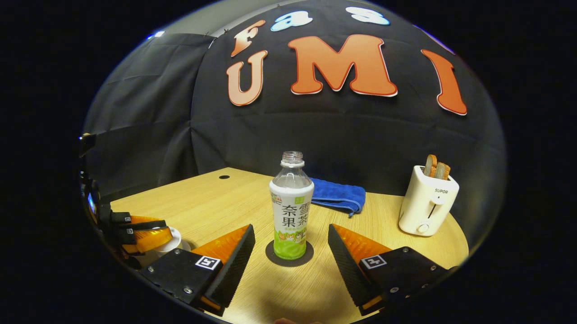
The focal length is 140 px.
Question: What's the 3D distance the dark round coaster seen at <279, 261> to the blue cloth seen at <333, 195>? Round it.
Answer: 26 cm.

Question: Which is further into the scene, the dark round coaster or the bottle?
Answer: The dark round coaster.

Question: Work out how far the blue cloth is from the camera's viewpoint. Round it.
Answer: 39 cm.

Question: What's the minimum gripper opening that fits around the bottle? Round it.
Answer: 4 cm.

